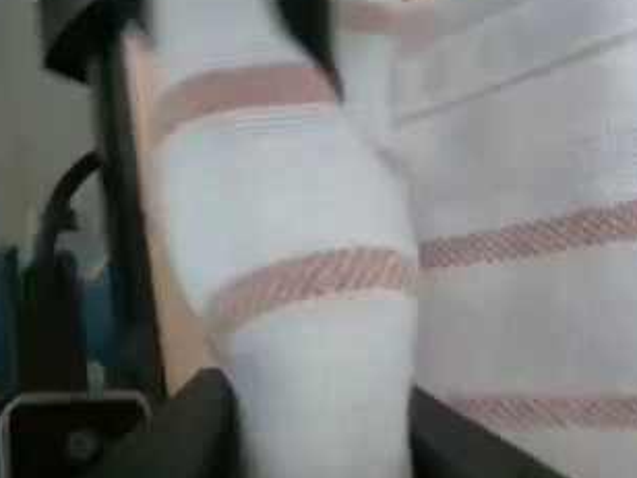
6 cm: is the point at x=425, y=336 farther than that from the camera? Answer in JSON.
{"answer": true}
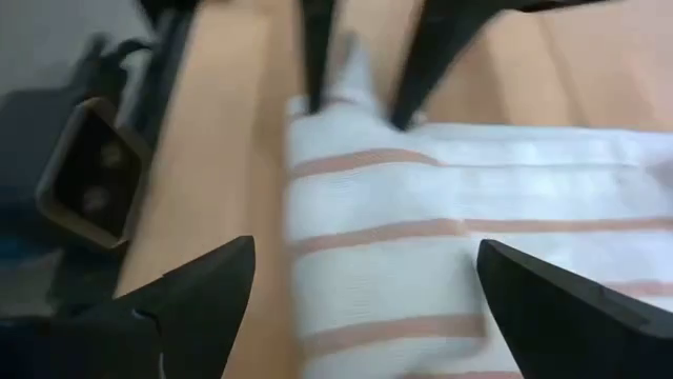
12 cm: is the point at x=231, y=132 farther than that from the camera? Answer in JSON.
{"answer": true}
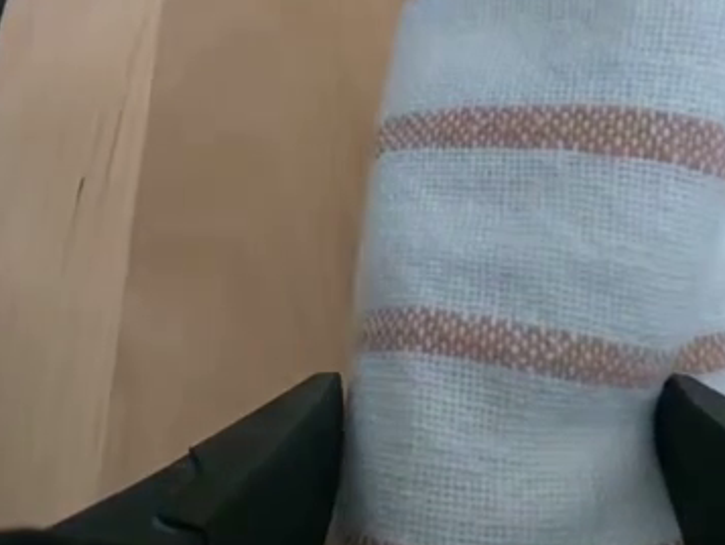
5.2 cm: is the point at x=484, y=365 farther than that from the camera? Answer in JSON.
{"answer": true}
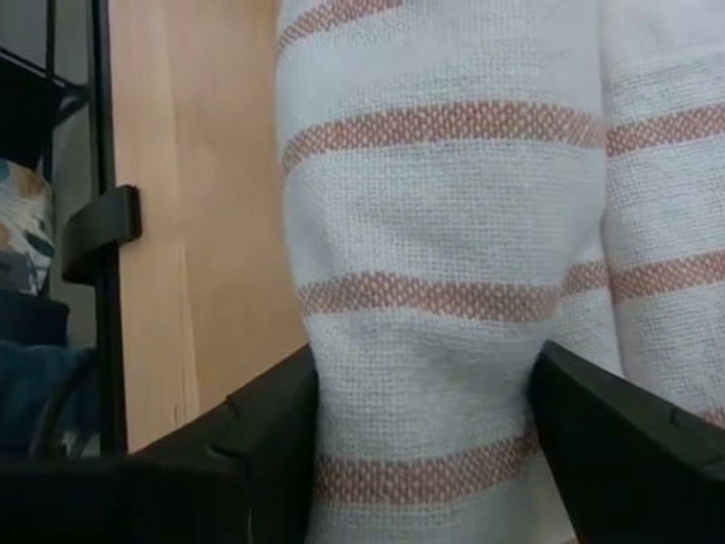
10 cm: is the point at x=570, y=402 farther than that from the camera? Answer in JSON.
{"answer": false}
